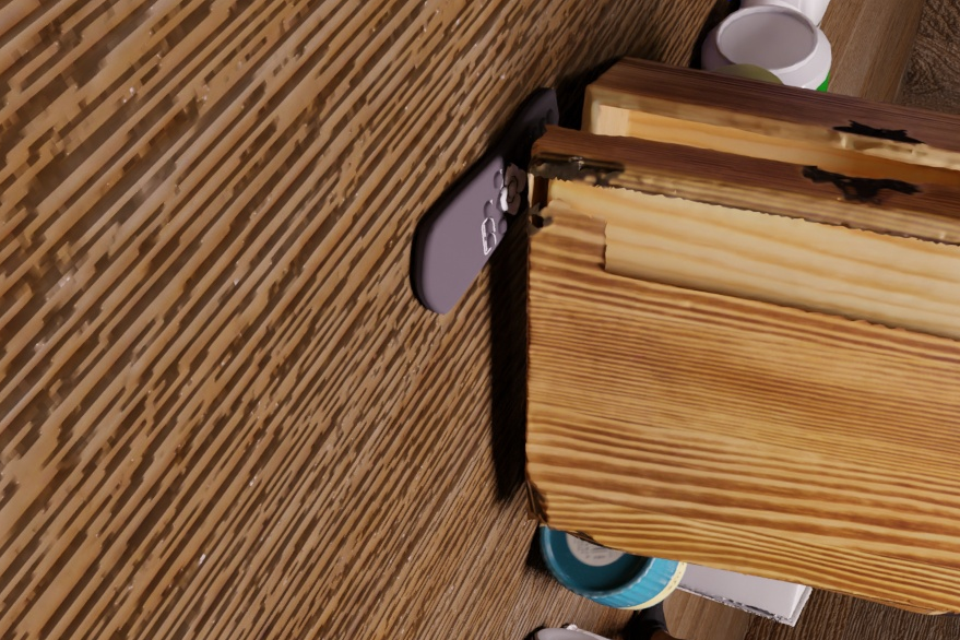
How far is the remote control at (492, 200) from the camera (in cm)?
42.3
